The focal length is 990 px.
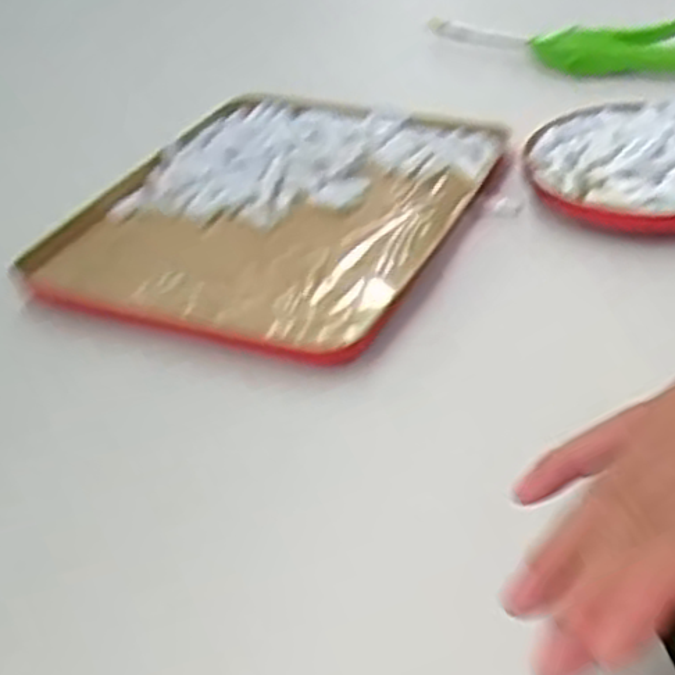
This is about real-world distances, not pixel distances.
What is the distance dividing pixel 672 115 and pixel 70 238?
352mm

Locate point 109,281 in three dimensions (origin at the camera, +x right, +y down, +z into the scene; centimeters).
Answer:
(-11.8, -2.9, 51.6)

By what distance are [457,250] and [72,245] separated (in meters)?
0.21

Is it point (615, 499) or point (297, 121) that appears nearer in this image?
point (615, 499)

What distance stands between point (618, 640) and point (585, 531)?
4.1cm

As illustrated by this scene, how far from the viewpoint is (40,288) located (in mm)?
511

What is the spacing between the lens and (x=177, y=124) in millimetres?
1933

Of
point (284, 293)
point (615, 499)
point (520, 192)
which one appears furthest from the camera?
point (520, 192)

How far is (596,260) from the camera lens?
0.50m

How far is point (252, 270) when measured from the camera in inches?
20.60

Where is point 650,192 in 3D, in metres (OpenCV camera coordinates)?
(0.163, -0.076, 0.509)

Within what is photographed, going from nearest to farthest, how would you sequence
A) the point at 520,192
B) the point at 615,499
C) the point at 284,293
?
the point at 615,499, the point at 284,293, the point at 520,192

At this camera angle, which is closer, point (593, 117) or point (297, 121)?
point (593, 117)

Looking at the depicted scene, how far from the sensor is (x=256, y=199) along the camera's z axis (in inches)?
22.76

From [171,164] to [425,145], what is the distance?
15.7cm

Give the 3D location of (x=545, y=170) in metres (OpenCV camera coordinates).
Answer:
(0.115, -0.093, 0.542)

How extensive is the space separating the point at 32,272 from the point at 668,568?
1.227ft

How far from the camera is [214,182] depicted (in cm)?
59.4

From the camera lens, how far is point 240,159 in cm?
61.9

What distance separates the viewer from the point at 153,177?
0.60 meters

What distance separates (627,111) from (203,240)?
0.26 m

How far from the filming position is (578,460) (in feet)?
1.05

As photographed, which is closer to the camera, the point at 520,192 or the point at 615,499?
the point at 615,499
